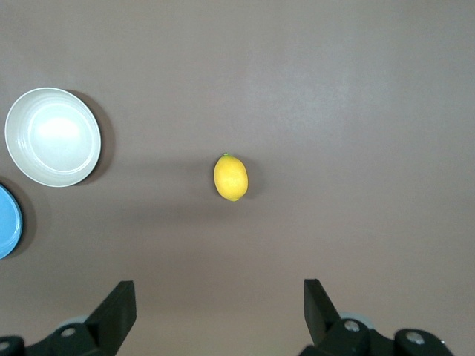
The distance between the camera and the lemon comes out to 20.9 inches.
The distance between the camera and the blue plate comes out to 23.6 inches.
Width-wise, the lemon comes in at 2.8 inches.
The Euclidean distance from the lemon near (230,170) to the blue plate near (10,214) measures 18.9 inches.
